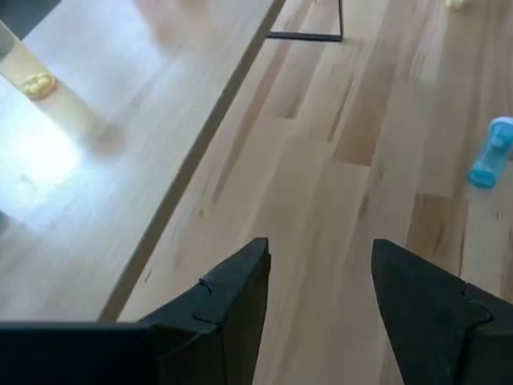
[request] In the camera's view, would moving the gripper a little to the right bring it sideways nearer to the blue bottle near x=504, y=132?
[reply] yes
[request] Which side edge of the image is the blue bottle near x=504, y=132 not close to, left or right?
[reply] left
